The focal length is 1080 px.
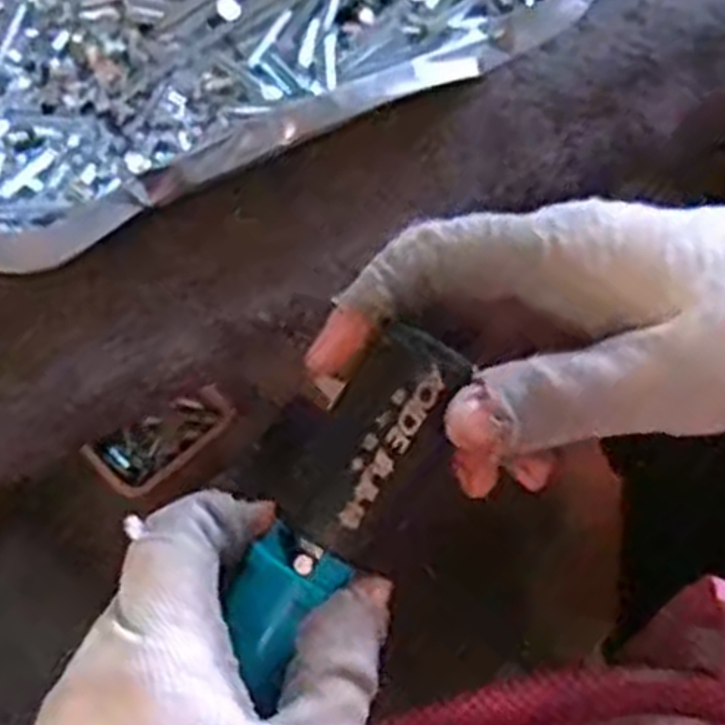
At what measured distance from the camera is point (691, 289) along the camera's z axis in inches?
10.71

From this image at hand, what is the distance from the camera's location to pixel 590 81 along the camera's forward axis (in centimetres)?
43.8

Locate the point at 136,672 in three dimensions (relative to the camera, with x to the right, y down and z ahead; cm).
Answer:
(-5.1, 7.0, 23.8)

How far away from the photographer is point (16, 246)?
1.185 feet

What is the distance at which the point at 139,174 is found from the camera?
14.50 inches

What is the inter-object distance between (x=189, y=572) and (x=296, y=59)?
0.669ft

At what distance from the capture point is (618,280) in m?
0.279

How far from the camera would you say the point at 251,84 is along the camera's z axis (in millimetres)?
384

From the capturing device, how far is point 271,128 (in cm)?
36.8

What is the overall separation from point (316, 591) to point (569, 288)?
0.102 metres

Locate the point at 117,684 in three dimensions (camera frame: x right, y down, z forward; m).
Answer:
(-0.056, 0.073, 0.239)

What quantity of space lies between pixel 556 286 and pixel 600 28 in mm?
188

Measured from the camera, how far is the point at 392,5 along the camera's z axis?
405 millimetres

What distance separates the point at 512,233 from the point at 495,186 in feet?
0.498

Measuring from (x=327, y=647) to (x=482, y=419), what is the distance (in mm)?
68

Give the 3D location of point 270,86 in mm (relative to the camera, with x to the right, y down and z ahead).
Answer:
(-32, -94, 383)

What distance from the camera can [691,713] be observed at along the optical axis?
1.668 feet
